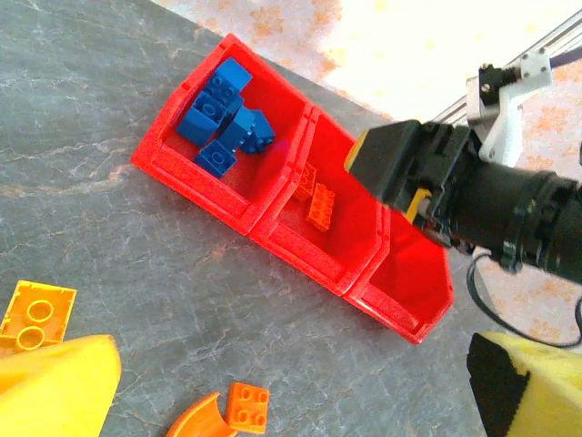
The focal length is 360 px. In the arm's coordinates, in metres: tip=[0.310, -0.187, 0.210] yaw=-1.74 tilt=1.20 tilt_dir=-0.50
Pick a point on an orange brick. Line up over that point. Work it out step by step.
Orange brick: pixel (247, 407)
Going straight down, the gripper lands at: (93, 424)
Gap right in the picture ~ 0.105 m
Gap up in the picture ~ 0.018 m
Picture right, in the arm's axes = (cos(yaw), sin(yaw)) = (cos(-1.74), sin(-1.74)) = (-0.168, -0.986)
Picture up, in the arm's axes = (-sin(yaw), cos(yaw)) = (0.986, -0.168)
Move = gap right * picture right + gap up * picture up = 0.105 * (-0.168, -0.986) + 0.018 * (0.986, -0.168) = (0.000, -0.107) m
Target = tip + move = (0.310, -0.187) + (0.000, -0.107) = (0.310, -0.294) m
Length of the move = sqrt(0.000**2 + (-0.107)**2) = 0.107 m
Lined up already (within 0.02 m)? 0.107 >= 0.02, so no
